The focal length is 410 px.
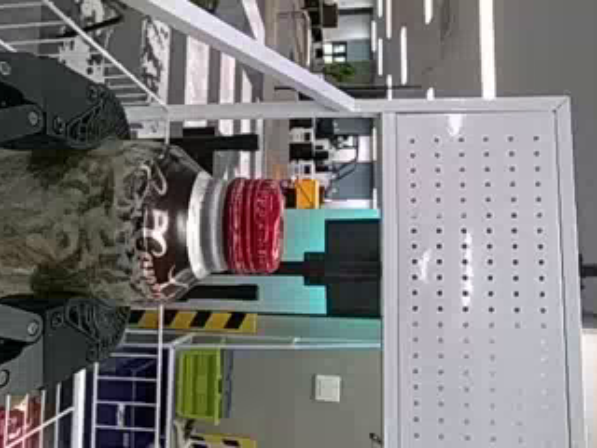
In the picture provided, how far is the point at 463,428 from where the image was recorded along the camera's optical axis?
0.41m

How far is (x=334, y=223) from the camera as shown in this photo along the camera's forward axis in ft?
4.80

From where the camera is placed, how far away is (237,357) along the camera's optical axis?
206.1 centimetres

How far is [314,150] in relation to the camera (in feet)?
29.99

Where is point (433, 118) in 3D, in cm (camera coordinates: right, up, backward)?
(14.2, 11.2, -43.7)

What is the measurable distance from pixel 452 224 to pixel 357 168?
349.97 inches

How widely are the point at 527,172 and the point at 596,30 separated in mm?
2690

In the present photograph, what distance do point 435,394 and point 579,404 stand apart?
136mm

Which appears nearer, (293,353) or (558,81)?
(293,353)

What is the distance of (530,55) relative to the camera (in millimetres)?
2988

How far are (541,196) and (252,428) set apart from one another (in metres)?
1.96

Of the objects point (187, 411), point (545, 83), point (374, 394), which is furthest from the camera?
point (545, 83)

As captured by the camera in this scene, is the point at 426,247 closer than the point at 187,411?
Yes

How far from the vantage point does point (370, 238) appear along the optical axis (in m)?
1.41

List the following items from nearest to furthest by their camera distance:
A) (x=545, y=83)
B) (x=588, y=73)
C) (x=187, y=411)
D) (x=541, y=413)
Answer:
(x=541, y=413), (x=187, y=411), (x=588, y=73), (x=545, y=83)

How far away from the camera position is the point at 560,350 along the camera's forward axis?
1.357 ft

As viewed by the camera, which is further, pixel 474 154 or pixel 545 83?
pixel 545 83

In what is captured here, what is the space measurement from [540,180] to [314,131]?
29.426 ft

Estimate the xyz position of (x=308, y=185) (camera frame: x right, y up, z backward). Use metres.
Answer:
(0.170, 0.696, -7.392)

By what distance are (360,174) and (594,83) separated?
6.75 m

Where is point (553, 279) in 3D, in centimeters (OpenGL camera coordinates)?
(25.3, -5.5, -41.8)

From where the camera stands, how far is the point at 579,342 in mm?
413

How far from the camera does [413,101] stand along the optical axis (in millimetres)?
439
